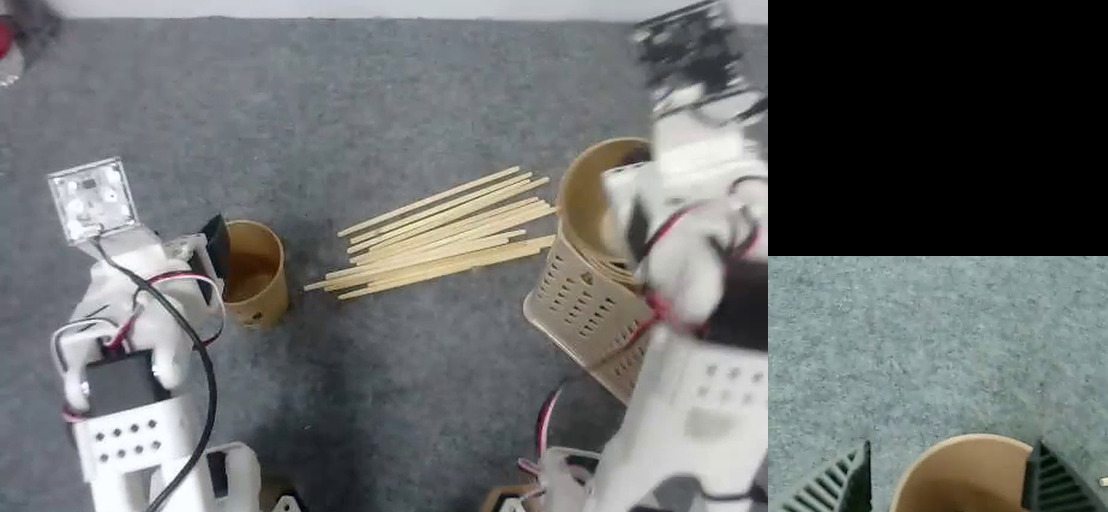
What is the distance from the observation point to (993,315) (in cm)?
27.9

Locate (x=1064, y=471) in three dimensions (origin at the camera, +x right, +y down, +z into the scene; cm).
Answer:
(3.1, 2.1, 11.4)

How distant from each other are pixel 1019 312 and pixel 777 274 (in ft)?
0.501

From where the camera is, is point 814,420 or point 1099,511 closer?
point 1099,511

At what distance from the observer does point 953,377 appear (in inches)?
10.21

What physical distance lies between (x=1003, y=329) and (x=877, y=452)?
4.18 inches

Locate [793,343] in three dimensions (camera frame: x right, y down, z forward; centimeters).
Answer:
(-8.3, -2.3, 25.4)

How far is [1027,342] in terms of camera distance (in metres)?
0.274

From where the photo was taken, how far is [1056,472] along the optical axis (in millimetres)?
113

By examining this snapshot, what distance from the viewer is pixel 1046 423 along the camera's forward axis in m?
0.258

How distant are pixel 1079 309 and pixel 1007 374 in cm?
6.6

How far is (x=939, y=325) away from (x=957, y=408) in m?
0.053

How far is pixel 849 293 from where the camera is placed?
0.890 feet

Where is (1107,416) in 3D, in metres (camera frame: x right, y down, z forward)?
(0.094, 0.018, 0.262)

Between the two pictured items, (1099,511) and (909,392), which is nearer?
(1099,511)

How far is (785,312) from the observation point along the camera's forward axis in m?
0.262

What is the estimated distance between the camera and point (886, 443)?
0.791 ft

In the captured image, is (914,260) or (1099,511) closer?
(1099,511)

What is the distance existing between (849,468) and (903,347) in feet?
0.506

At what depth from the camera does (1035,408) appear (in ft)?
0.854
